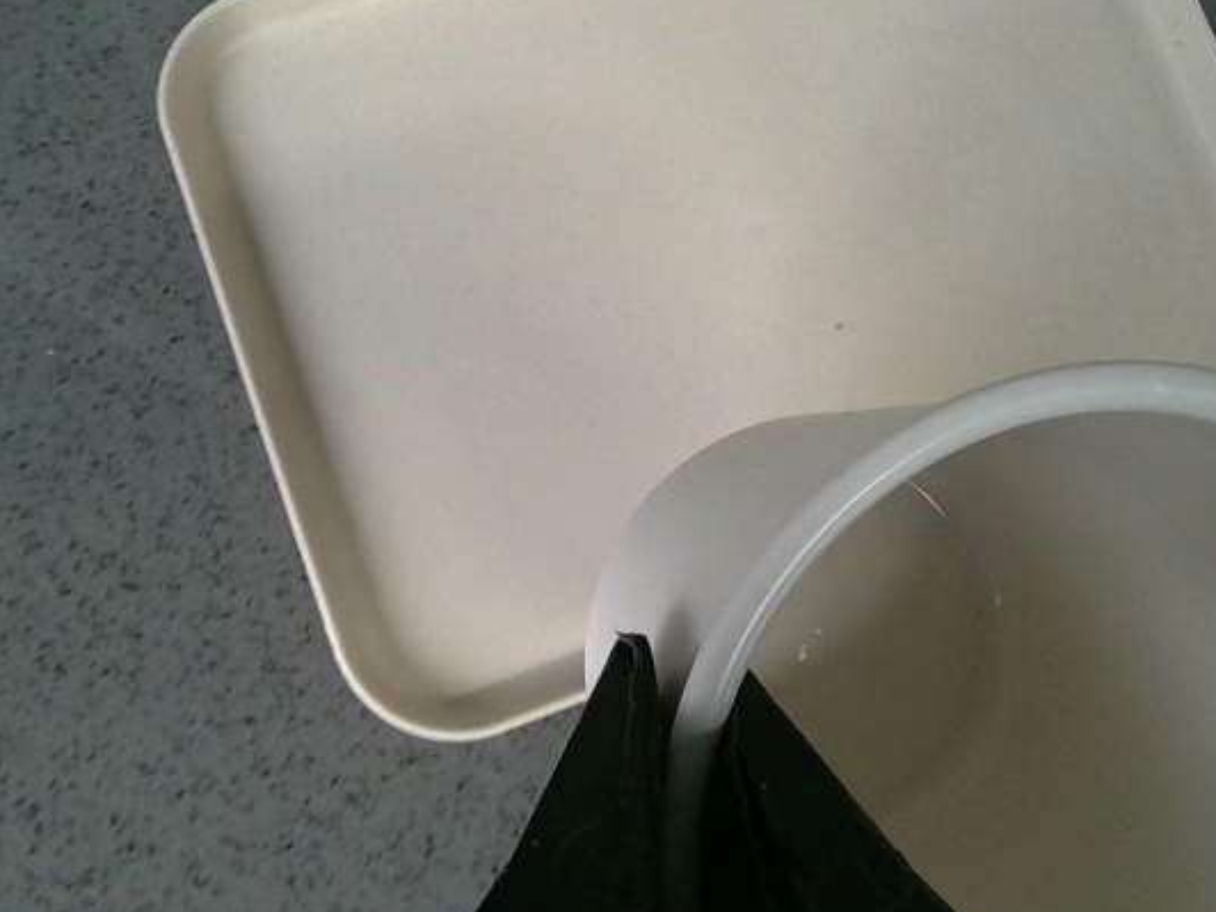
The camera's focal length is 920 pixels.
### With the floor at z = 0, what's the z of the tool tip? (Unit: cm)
roughly 14.5 cm

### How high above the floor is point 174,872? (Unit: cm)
roughly 0.0 cm

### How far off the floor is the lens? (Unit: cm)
roughly 24.8 cm

